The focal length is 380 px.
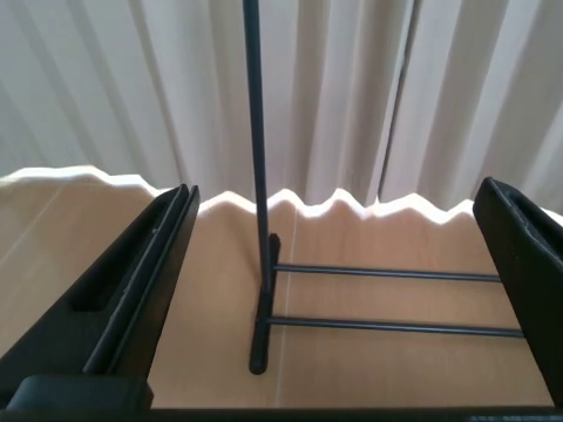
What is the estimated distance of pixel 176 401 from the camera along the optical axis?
851 millimetres

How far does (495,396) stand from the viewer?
2.700 ft

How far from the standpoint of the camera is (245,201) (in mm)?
1318

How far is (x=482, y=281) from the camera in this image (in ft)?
3.458

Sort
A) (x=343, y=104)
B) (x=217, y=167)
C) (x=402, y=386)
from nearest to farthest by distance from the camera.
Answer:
(x=402, y=386) → (x=343, y=104) → (x=217, y=167)

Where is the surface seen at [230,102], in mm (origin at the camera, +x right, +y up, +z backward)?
(-139, 305, -1092)

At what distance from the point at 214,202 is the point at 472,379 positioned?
3.026 ft

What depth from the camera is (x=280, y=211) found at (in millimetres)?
1287

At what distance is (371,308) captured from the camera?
3.307 ft

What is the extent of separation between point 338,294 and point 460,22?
0.752 metres

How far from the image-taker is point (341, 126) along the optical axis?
109.7cm

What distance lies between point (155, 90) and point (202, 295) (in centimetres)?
59.5

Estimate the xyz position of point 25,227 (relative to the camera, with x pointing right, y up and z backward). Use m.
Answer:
(-0.821, -0.055, -1.295)

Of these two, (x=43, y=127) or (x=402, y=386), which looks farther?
(x=43, y=127)

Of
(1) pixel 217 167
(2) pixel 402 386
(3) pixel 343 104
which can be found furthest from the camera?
(1) pixel 217 167

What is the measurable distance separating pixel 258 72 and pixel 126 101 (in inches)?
26.32

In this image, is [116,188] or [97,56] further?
[116,188]

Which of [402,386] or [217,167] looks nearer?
[402,386]

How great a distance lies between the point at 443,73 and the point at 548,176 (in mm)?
529

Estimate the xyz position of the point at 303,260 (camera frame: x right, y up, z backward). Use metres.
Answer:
(0.068, -0.146, -1.133)

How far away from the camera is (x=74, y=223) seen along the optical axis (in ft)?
4.267

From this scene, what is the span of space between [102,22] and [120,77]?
0.140 metres

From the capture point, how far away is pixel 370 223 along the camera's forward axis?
124.0 centimetres
